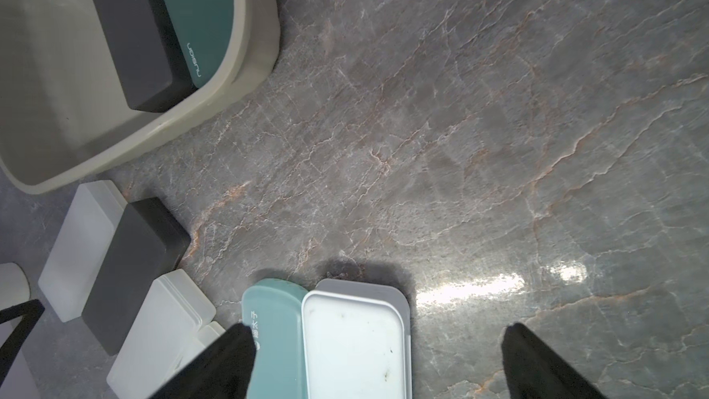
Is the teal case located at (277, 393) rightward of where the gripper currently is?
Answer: No.
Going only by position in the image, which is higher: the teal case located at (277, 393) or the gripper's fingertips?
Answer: The gripper's fingertips.
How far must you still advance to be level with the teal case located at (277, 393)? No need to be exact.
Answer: 9 cm.
